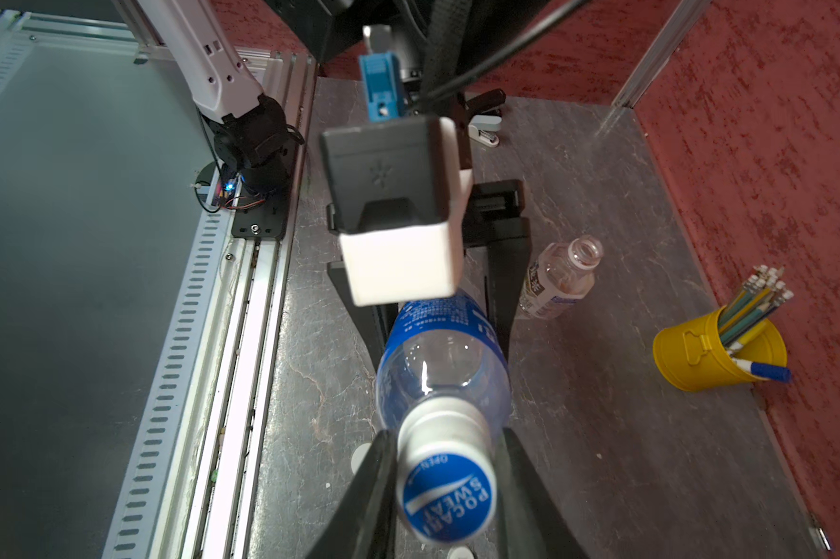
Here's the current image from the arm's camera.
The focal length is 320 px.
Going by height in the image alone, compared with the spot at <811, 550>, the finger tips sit higher.
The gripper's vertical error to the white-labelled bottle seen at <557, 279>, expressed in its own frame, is 6.9 cm down.
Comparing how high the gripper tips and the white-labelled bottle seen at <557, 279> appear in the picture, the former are lower.
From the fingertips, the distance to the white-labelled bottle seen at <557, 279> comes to 26.3 cm.
